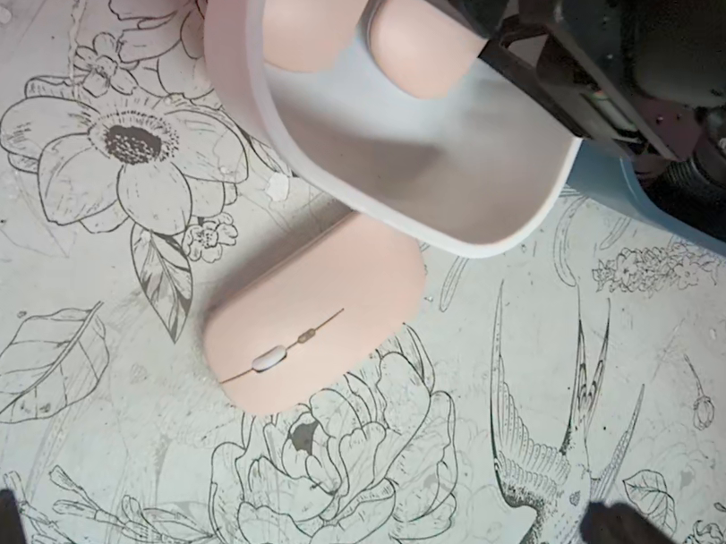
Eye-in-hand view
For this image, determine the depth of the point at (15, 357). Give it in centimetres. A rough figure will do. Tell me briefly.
The depth of the point at (15, 357) is 24 centimetres.

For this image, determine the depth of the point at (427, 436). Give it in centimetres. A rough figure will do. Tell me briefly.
The depth of the point at (427, 436) is 33 centimetres.

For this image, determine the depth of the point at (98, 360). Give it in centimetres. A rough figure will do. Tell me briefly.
The depth of the point at (98, 360) is 25 centimetres.

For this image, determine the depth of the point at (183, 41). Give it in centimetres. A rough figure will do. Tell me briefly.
The depth of the point at (183, 41) is 24 centimetres.

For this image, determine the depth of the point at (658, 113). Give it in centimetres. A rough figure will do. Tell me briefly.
The depth of the point at (658, 113) is 18 centimetres.

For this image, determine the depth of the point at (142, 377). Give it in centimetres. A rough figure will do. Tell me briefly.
The depth of the point at (142, 377) is 26 centimetres.

